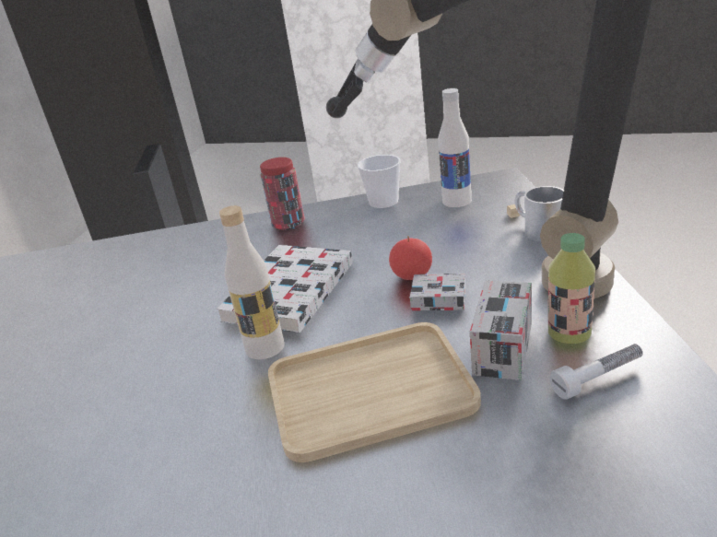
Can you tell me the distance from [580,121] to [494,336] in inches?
12.41

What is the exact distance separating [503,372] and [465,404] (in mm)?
82

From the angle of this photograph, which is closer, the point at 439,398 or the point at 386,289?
the point at 439,398

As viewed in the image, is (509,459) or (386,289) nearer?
(509,459)

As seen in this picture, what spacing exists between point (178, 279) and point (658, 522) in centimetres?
88.4

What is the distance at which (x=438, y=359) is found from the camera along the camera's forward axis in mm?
904

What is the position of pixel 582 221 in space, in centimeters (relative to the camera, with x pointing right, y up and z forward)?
(32.1, 6.7, 92.4)

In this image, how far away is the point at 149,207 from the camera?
7.086ft

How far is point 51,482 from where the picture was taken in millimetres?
804

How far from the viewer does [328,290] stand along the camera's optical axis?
1.093 m

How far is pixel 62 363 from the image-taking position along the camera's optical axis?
1.025 metres

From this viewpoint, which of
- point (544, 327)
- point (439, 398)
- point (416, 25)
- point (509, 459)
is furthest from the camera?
point (416, 25)

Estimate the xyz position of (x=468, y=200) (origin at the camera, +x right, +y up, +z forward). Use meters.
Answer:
(0.225, 0.139, 1.323)

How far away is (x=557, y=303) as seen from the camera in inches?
34.62

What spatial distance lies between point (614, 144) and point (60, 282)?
102.5 centimetres

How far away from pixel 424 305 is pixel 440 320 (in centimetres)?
3.7

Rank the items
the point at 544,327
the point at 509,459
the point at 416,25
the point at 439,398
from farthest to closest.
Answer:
1. the point at 416,25
2. the point at 544,327
3. the point at 439,398
4. the point at 509,459

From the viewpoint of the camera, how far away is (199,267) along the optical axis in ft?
4.079

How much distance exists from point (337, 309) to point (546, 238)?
0.344 meters

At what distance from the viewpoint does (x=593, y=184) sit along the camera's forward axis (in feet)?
2.953

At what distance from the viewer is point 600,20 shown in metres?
0.792

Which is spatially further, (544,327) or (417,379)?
(544,327)

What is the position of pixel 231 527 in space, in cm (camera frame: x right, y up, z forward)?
(-13.8, -28.2, 70.8)
